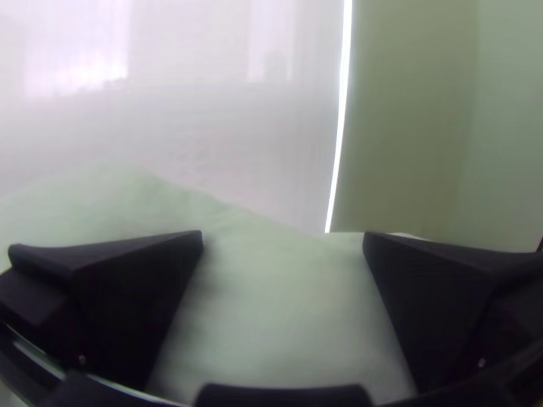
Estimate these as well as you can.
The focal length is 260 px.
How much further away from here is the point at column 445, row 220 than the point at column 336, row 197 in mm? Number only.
504
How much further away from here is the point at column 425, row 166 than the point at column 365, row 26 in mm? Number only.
398
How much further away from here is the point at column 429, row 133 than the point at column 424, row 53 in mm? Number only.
174
